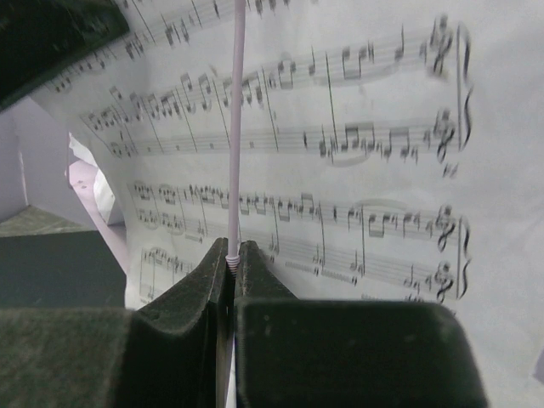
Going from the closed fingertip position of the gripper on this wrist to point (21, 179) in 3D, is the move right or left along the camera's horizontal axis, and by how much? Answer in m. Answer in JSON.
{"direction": "left", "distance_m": 0.671}

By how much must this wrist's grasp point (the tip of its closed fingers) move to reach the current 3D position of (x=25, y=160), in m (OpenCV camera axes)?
(-0.641, -0.135, 0.792)

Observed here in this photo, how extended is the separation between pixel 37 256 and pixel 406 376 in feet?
2.990

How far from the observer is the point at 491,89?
108 millimetres

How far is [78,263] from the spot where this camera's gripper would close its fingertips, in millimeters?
757

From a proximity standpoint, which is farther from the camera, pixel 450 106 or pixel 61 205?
pixel 61 205

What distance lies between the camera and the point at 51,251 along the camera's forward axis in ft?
2.599

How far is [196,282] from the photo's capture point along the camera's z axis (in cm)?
9.6

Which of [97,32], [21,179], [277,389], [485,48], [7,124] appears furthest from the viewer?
[21,179]

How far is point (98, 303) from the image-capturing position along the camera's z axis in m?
0.698

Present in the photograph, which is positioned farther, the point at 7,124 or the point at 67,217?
the point at 67,217

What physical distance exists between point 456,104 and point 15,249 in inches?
36.25

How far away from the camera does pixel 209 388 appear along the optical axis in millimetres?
67

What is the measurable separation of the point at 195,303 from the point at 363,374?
5.8cm

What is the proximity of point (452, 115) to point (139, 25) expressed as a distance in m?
0.120

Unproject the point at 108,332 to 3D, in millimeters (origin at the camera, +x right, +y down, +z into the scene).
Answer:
(-14, 11, 32)

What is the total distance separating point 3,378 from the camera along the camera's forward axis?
29 millimetres

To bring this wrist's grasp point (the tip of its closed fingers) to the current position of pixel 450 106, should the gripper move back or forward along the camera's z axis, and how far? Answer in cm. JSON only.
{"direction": "back", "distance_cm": 3.7}

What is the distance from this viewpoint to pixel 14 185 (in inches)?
37.45

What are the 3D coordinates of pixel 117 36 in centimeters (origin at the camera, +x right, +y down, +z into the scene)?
(-6.1, -6.6, 14.1)

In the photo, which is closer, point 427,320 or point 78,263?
point 427,320

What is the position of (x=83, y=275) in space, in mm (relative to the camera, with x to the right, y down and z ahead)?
(-396, 151, 753)

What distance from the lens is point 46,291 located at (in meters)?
0.702

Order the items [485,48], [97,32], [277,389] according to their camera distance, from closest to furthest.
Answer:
[277,389] < [485,48] < [97,32]

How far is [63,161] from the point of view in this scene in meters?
0.894
